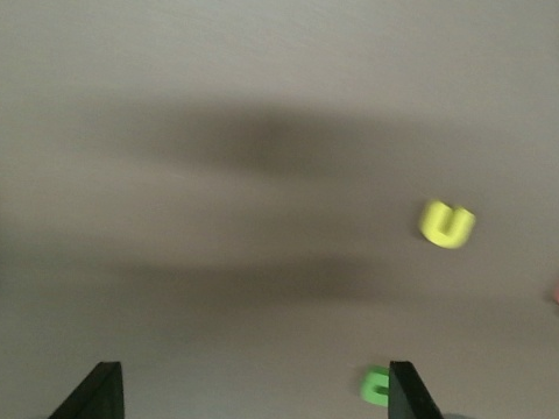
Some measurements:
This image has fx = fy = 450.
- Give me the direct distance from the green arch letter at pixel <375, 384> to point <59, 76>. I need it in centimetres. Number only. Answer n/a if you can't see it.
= 25.8
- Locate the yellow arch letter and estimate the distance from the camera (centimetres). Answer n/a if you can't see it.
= <445, 224>, 26.0 cm
